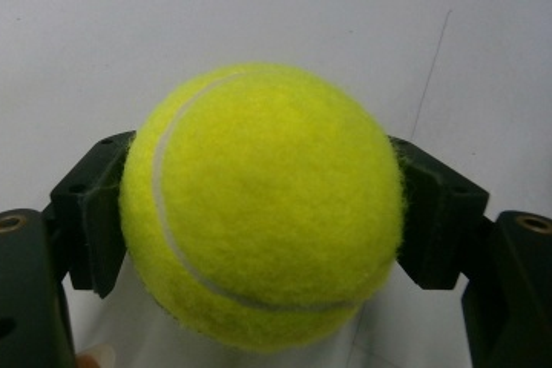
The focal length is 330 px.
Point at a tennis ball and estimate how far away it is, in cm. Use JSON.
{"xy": [261, 186], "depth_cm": 5.0}
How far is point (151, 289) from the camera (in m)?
0.064
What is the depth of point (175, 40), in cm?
15.1
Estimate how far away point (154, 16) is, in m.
0.155
